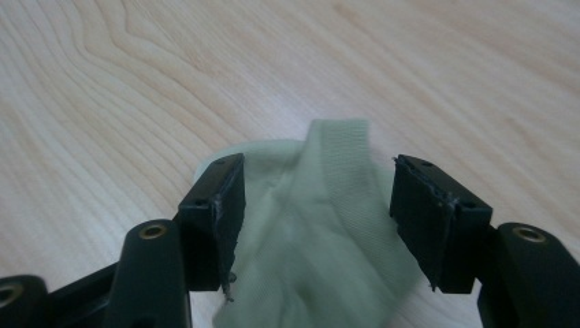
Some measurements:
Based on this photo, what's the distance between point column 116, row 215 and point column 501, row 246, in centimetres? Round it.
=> I get 14 cm.
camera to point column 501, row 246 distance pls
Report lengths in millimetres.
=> Somewhere near 62 mm.
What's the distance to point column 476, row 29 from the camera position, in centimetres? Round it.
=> Close to 17 cm.
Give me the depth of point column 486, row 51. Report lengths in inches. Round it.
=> It's 6 in away.
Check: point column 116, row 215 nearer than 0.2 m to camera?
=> Yes
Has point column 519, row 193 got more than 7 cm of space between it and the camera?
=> Yes
